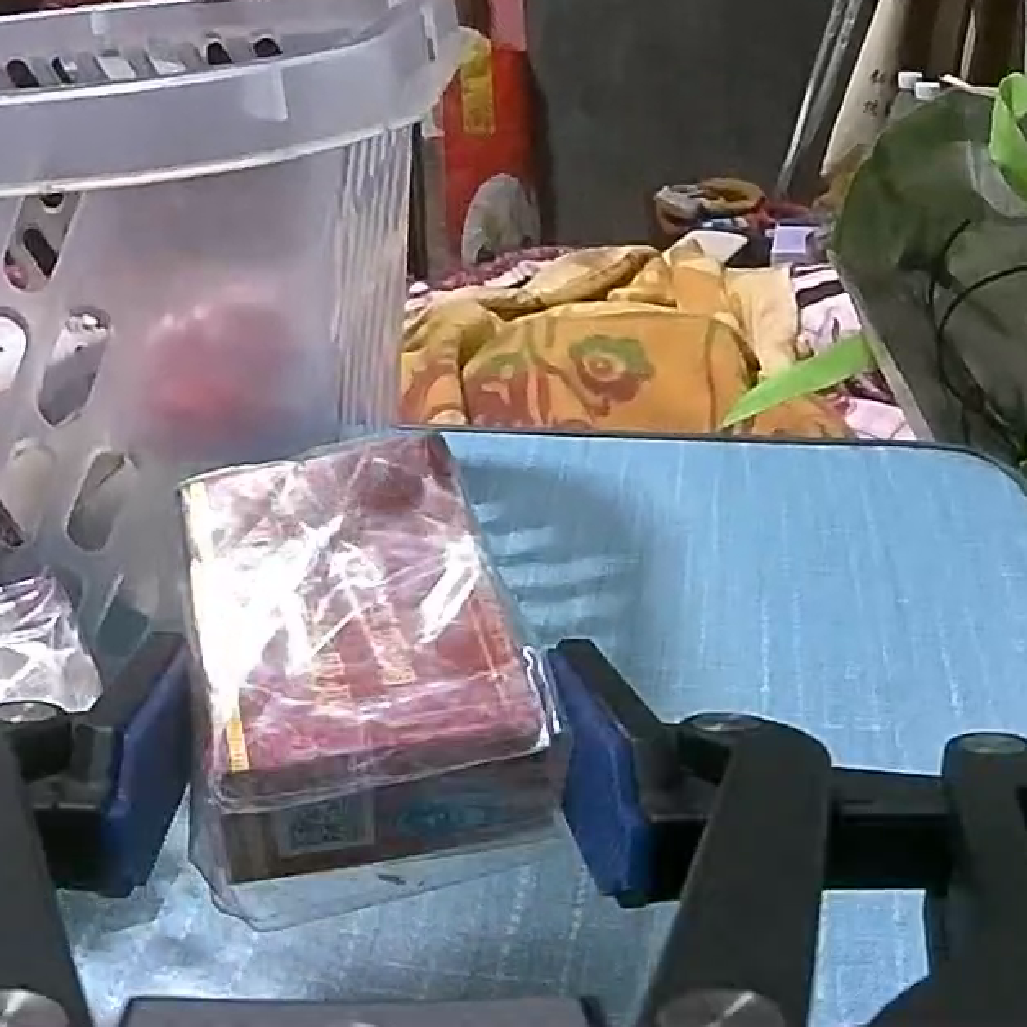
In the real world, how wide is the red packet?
around 1.3 inches
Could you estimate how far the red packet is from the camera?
around 4.8 inches
